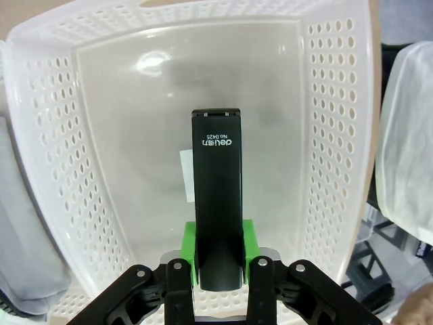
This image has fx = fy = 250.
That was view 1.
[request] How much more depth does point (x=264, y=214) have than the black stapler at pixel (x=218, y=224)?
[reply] 98 millimeters
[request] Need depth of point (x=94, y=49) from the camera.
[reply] 157 millimeters
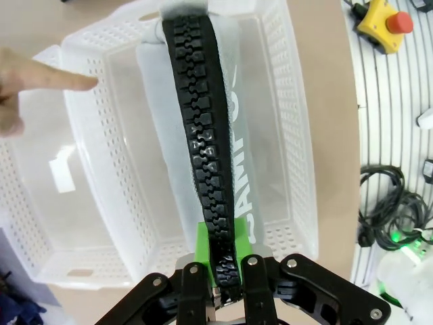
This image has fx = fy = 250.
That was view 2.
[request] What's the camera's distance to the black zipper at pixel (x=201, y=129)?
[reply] 126 millimeters
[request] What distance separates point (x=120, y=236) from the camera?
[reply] 273 millimeters
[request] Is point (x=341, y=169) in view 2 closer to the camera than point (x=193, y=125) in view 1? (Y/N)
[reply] N
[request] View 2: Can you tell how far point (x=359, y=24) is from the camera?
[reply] 325 millimeters
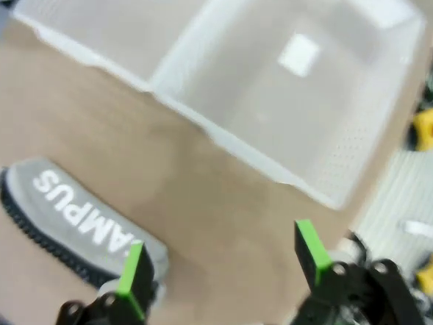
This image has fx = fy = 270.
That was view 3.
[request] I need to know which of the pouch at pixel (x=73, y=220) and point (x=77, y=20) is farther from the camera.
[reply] point (x=77, y=20)
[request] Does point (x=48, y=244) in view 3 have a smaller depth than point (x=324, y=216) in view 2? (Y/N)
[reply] Y
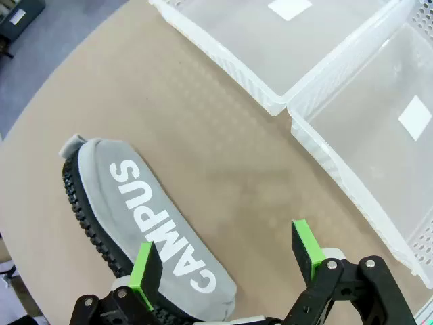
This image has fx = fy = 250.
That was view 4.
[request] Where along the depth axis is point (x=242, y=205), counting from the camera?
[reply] 244 millimeters
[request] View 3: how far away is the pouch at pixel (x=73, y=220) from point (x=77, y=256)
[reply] 46 millimeters
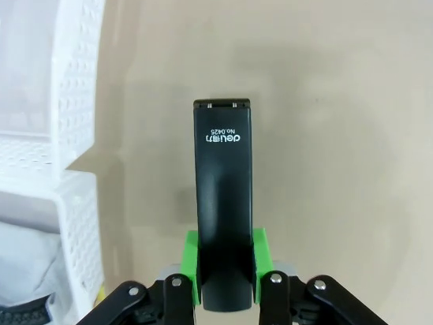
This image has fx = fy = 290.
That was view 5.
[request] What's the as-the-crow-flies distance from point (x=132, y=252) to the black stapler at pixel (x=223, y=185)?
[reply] 143 millimeters
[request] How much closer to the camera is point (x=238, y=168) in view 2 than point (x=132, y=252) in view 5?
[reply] 74 millimeters
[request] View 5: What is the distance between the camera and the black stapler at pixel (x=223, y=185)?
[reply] 131 millimeters
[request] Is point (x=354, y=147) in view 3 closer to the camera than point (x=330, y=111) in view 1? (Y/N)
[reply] N
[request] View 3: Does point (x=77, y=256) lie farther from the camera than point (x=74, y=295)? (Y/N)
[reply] N
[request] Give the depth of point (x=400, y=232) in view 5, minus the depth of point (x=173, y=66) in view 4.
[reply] -51 millimeters
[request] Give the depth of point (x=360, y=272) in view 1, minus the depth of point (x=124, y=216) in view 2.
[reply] 1171 millimeters
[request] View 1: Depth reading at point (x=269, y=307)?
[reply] 80 millimeters
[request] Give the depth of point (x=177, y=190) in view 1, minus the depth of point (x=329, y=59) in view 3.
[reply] -125 millimeters
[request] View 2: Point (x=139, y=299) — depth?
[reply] 96 millimeters
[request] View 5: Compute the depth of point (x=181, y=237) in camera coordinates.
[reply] 227 millimeters
